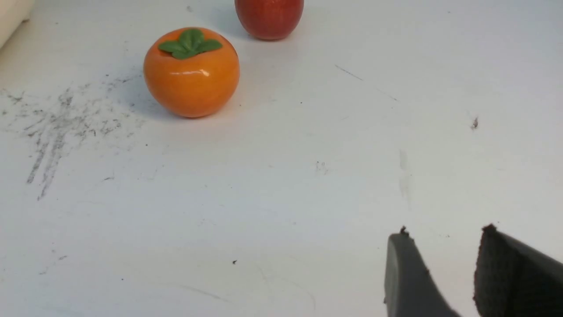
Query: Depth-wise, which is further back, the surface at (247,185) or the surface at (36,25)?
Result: Probably the surface at (36,25).
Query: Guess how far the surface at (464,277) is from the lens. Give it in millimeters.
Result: 247 millimetres or so.
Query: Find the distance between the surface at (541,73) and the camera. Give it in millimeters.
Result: It's roughly 427 millimetres from the lens.
